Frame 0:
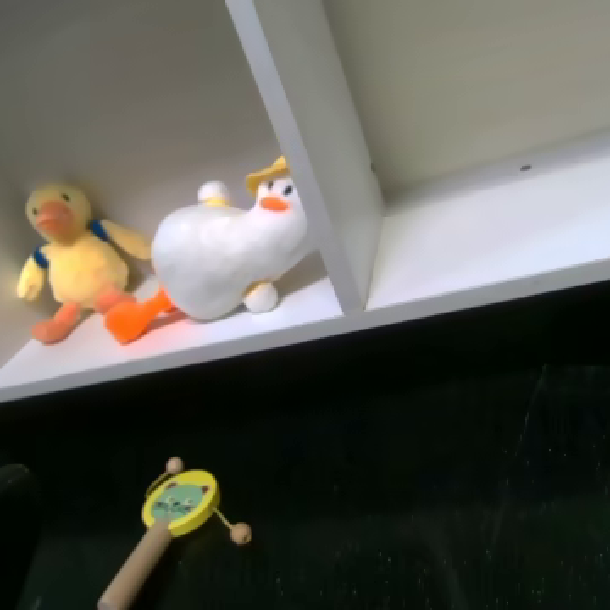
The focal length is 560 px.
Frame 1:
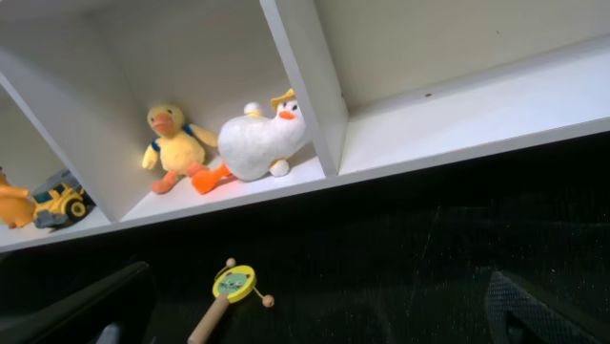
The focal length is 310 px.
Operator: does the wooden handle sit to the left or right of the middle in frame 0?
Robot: left
